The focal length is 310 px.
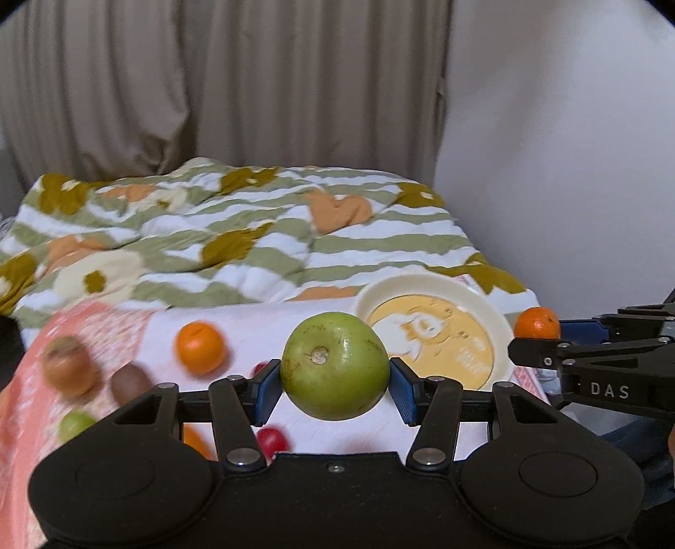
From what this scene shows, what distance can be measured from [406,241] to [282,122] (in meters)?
0.835

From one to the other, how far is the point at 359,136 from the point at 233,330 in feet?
4.139

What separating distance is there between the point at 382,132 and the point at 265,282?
3.540 feet

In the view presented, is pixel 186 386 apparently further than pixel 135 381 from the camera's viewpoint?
Yes

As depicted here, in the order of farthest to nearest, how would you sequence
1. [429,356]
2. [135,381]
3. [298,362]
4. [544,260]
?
[544,260] → [429,356] → [135,381] → [298,362]

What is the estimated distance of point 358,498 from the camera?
1.97 inches

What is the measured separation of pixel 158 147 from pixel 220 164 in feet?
1.009

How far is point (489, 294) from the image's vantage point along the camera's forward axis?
580 millimetres

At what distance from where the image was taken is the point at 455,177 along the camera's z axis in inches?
46.17

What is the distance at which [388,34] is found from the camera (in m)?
0.991

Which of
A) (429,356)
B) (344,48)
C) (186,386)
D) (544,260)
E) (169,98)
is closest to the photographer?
(186,386)

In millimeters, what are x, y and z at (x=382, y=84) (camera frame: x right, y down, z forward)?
(201, -938, 1172)

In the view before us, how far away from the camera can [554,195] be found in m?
0.687

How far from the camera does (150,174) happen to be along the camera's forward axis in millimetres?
1176

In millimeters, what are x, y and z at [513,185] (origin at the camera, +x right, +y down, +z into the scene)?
(563, -348, 851)

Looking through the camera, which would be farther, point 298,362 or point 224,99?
point 224,99

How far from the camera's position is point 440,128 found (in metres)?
1.199

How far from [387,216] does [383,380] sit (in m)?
0.882

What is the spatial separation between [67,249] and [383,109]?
137.7cm

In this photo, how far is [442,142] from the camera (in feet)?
4.016

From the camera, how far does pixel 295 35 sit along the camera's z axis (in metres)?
0.957

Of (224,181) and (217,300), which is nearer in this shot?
(217,300)

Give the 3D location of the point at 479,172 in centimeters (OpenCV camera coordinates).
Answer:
(52.3, -45.0, 101.4)
